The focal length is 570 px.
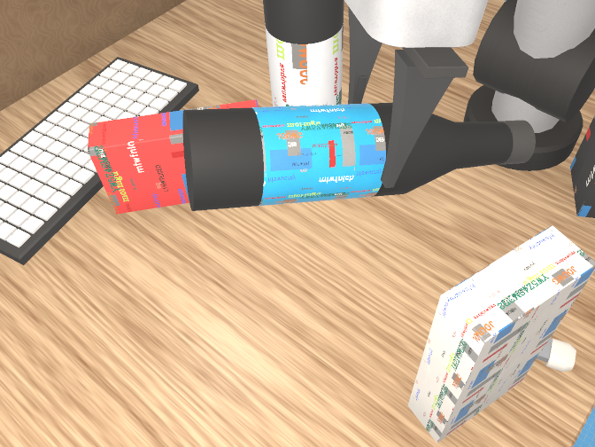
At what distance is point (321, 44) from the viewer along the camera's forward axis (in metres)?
0.535

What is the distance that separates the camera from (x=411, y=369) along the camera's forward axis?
0.488 m

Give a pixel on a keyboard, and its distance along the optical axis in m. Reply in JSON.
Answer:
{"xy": [56, 162], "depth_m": 0.636}

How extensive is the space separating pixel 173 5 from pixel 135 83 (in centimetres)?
20.1

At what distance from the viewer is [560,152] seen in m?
0.606

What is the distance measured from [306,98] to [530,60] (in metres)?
0.217

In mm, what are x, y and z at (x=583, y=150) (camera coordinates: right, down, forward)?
(294, -75, 586)

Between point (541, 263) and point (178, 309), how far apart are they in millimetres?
325

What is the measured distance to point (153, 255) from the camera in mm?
573

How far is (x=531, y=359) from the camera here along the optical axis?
1.420ft

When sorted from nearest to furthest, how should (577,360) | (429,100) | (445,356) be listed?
(429,100), (445,356), (577,360)

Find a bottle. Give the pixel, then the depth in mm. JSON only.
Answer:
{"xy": [328, 152], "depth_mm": 334}

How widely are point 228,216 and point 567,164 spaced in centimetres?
37.5

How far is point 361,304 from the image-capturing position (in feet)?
1.735

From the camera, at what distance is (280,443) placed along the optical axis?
0.454 m

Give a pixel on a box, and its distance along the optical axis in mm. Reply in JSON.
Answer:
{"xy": [495, 329], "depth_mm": 317}

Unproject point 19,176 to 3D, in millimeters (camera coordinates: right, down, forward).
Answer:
(-302, -51, 625)

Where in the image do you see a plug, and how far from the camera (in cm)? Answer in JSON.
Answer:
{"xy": [558, 355], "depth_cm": 47.4}

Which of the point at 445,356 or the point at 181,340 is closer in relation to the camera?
the point at 445,356

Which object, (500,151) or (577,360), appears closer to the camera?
(500,151)

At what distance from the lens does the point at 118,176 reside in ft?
1.856
